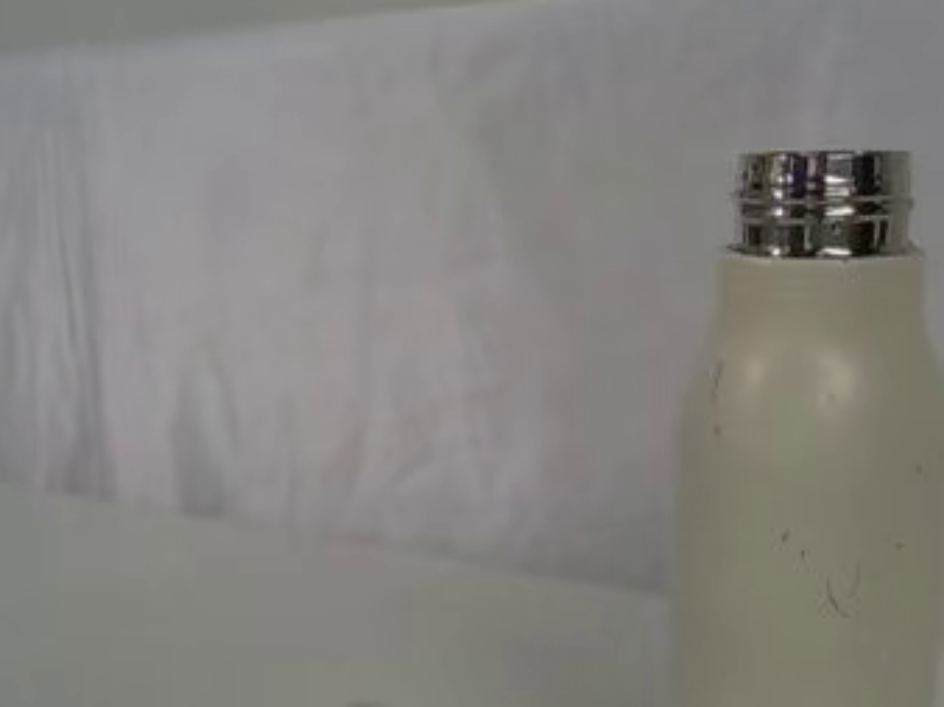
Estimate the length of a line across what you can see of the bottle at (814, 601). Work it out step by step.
Physical span ~ 6.3 cm
Endpoints: (675, 595), (943, 608)
Apparent span = sqrt((943 - 675)**2 + (608 - 595)**2) = 268 px
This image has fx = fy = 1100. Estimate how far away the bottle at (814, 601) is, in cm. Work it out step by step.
Distance = focal length * physical span / apparent span = 1100 * 6.3 / 268 = 25.9 cm
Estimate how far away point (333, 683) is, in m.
0.501
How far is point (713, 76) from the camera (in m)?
0.565
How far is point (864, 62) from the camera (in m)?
0.532
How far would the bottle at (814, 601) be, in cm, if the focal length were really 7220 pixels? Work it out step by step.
Distance = focal length * physical span / apparent span = 7220 * 6.3 / 268 = 169.7 cm
